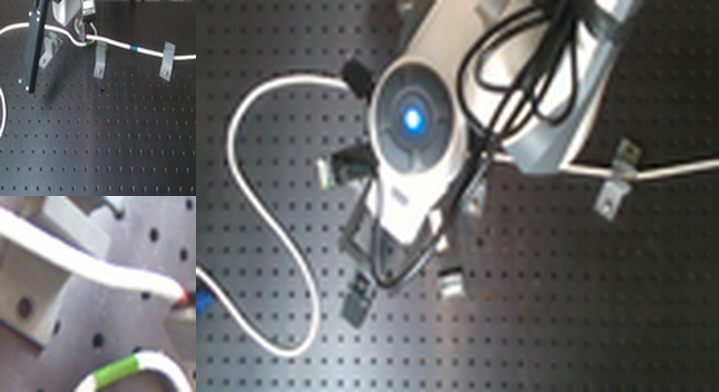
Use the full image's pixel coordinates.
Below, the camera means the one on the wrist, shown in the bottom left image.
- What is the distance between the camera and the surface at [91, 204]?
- 133 millimeters
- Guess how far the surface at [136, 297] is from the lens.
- 167 millimeters
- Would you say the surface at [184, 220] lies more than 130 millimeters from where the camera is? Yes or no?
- yes
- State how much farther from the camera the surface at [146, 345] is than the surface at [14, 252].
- 41 millimeters
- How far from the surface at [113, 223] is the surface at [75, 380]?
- 58 millimeters
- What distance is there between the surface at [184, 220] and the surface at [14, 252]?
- 104 millimeters
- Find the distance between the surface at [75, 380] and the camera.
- 146 millimeters
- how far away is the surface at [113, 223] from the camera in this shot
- 160 millimeters
